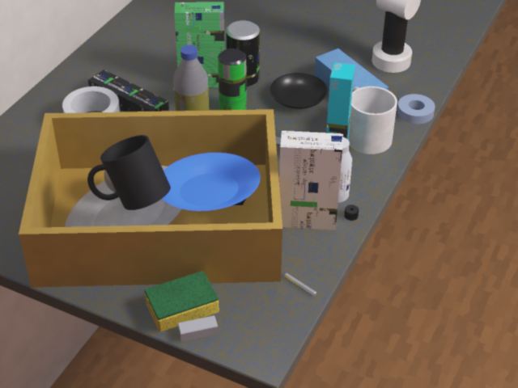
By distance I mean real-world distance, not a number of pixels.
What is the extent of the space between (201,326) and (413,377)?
3.685 ft

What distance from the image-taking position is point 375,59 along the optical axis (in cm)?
195.0

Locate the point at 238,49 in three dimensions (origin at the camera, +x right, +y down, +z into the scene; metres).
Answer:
(-0.039, -0.272, 1.771)

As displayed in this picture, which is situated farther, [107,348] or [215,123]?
[107,348]

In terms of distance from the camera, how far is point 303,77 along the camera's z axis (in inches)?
75.02

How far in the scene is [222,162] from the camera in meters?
1.604

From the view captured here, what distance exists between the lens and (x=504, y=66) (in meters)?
3.429

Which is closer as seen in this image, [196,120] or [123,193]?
[123,193]

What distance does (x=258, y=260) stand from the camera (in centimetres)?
148.3

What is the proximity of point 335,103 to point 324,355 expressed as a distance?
101.3 cm

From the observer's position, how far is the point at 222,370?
1.401 metres

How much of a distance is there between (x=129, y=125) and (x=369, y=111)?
0.462 meters

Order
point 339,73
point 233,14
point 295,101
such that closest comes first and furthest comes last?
point 339,73 < point 295,101 < point 233,14

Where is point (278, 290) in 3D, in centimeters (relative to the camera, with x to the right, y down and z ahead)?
(3.0, 15.4, 150.4)

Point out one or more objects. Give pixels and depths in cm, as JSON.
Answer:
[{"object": "can", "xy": [231, 79], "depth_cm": 176.2}, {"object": "box", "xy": [201, 33], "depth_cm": 182.0}]

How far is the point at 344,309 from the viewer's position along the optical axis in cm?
256.8

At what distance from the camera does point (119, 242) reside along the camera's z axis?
1445 mm

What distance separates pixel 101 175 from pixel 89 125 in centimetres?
10.1
